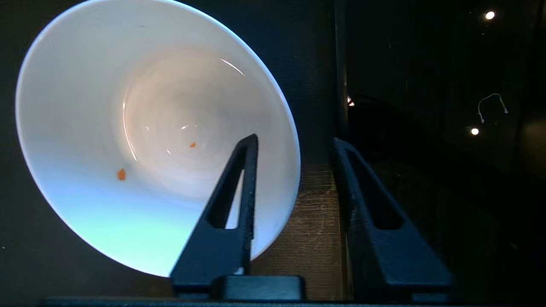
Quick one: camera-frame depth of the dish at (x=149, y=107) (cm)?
15 cm
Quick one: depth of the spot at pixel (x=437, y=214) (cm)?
16 cm
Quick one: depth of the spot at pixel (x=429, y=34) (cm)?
13 cm
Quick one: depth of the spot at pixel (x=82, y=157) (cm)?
13 cm
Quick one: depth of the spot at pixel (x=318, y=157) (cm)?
16 cm
